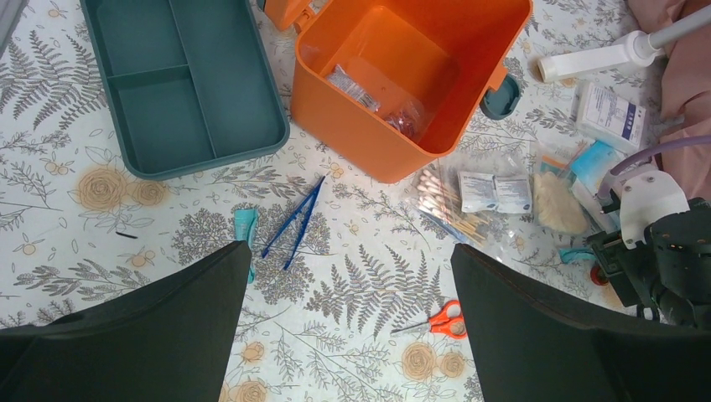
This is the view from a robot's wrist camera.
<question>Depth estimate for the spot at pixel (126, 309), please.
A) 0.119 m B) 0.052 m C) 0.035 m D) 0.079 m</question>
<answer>D</answer>
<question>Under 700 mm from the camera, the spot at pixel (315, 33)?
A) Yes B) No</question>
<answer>A</answer>
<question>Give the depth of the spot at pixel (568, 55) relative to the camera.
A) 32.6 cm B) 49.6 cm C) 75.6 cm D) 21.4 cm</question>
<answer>B</answer>
